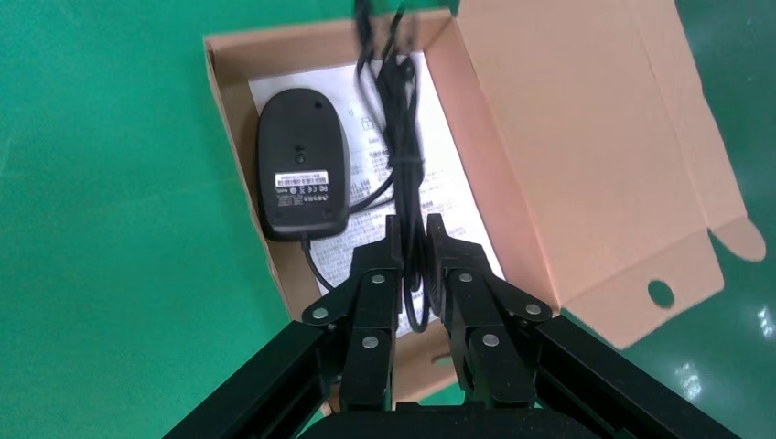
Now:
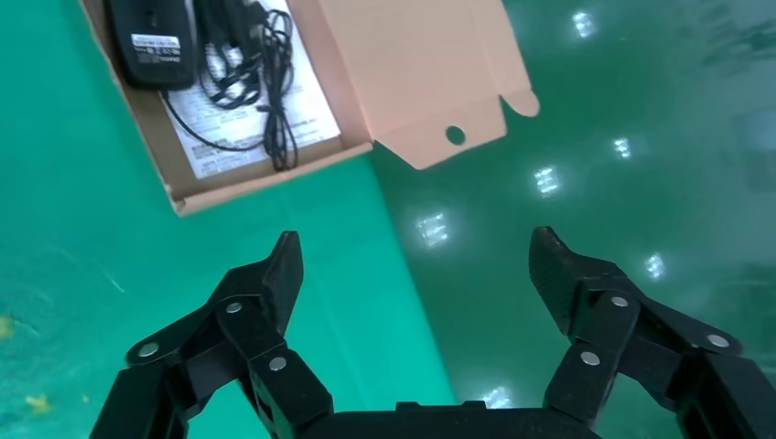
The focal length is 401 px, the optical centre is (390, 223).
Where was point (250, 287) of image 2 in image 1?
on the gripper
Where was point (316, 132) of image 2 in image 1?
hidden
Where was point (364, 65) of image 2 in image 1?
[553, 205]
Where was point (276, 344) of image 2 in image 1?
on the gripper
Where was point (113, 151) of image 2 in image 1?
[241, 319]
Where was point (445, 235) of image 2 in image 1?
hidden
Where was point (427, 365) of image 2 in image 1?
out of view
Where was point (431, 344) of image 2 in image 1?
out of view
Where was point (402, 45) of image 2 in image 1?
[597, 174]
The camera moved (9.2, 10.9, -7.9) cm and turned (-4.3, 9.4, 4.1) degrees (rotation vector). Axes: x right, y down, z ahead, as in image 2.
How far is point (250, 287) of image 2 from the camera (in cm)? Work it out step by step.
Same point in image 1: it moves with the camera, so can't triangulate
Estimated depth ≈ 11.4 cm
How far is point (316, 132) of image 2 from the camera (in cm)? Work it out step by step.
Same point in image 1: hidden, so can't triangulate
Estimated depth ≈ 40.5 cm
